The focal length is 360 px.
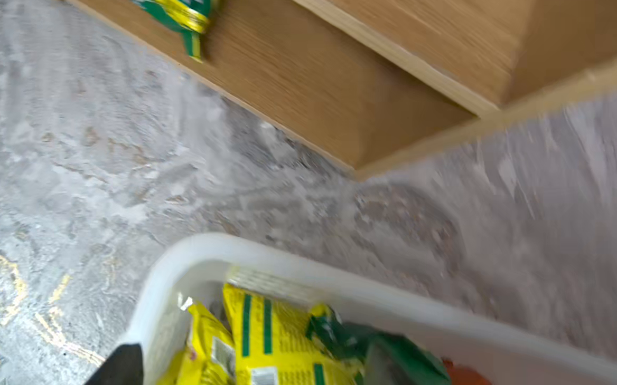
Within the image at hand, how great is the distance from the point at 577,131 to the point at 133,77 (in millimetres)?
477

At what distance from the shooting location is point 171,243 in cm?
28.8

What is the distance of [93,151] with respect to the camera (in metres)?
0.276

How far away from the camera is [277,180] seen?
1.064ft

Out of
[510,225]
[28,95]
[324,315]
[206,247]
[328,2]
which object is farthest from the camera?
[510,225]

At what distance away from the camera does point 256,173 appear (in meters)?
0.319

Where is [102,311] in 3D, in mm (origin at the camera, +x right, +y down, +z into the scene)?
(-163, 88, 266)

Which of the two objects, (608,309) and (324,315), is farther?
(608,309)

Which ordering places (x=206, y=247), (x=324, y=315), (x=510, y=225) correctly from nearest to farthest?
(x=206, y=247)
(x=324, y=315)
(x=510, y=225)

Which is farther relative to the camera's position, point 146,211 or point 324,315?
point 146,211

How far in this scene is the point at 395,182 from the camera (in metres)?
0.362

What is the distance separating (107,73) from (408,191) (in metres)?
0.300

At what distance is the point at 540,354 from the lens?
0.256 m

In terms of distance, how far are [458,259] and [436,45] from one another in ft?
0.790

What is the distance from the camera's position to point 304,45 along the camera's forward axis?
13.04 inches

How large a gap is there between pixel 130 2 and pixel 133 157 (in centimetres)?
12.9

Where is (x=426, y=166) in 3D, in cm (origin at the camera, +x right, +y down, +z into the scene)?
(11.4, -2.6, 37.4)

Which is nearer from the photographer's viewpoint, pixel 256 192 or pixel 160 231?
pixel 160 231

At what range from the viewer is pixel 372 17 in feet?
0.560

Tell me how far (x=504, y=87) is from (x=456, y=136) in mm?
36

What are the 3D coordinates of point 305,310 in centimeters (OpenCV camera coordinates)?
(-0.4, 7.2, 24.6)

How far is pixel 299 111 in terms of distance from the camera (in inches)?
12.65

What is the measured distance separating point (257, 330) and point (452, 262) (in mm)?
221
